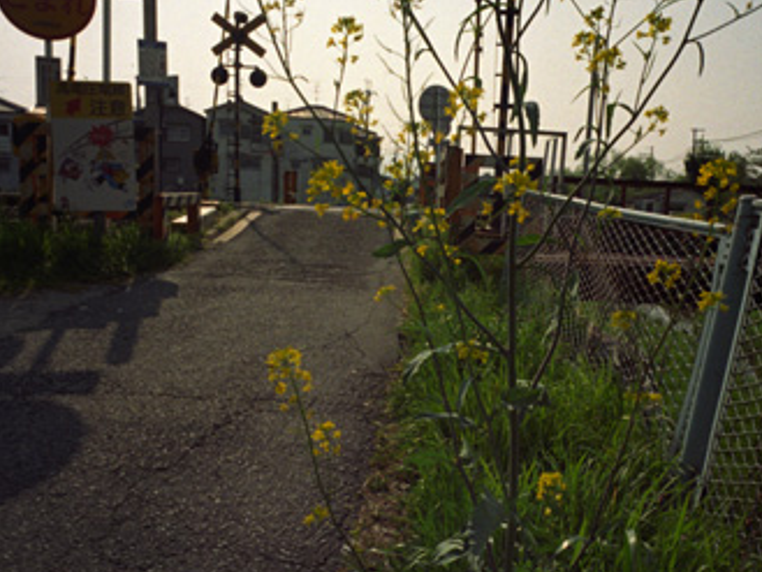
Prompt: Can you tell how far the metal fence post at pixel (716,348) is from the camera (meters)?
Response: Close to 3.45 metres.

